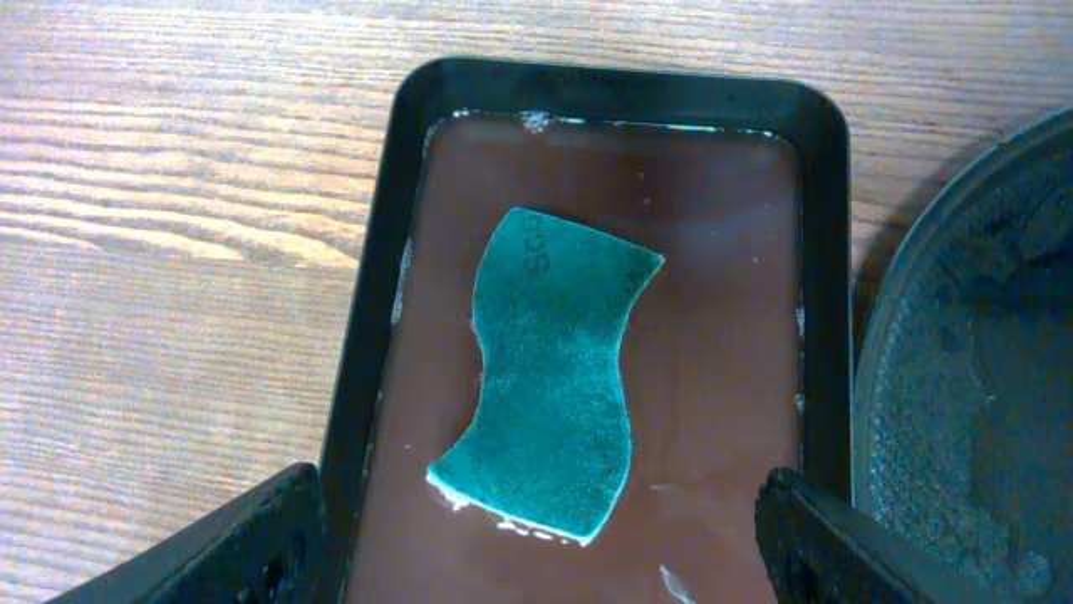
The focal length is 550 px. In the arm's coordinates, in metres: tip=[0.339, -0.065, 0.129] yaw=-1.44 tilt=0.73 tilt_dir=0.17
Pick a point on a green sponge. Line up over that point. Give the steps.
Green sponge: pixel (533, 463)
Where the gripper would land: (547, 475)
Offset right in the picture ≈ -0.006 m
Offset up in the picture ≈ 0.004 m
Picture right, in the arm's axes = (cos(yaw), sin(yaw)) = (cos(-1.44), sin(-1.44)) = (0.130, -0.991)
Picture up, in the arm's axes = (-sin(yaw), cos(yaw)) = (0.991, 0.130)
Move = offset right × picture right + offset up × picture up = -0.006 × (0.130, -0.991) + 0.004 × (0.991, 0.130) = (0.003, 0.006) m
New position = tip + move = (0.339, -0.065) + (0.003, 0.006) = (0.342, -0.059) m
Distance to move = √(0.003² + 0.006²) = 0.007 m
Lined up before the move (within 0.02 m)? 0.007 < 0.02, so yes
